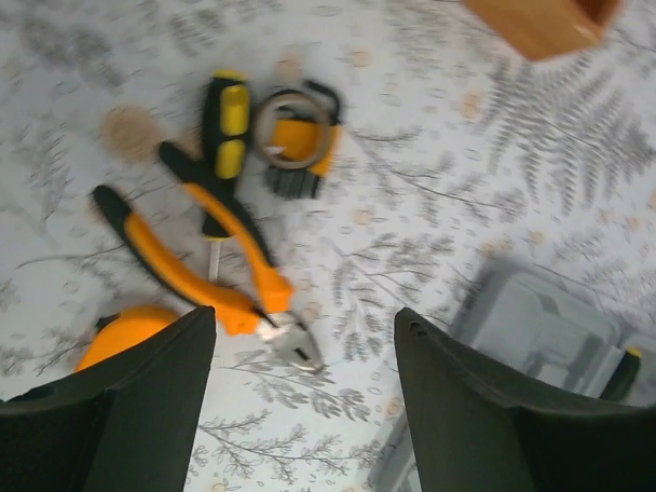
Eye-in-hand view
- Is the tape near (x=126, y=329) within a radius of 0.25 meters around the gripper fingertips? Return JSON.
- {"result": true}
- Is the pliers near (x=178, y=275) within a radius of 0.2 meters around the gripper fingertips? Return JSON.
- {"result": true}
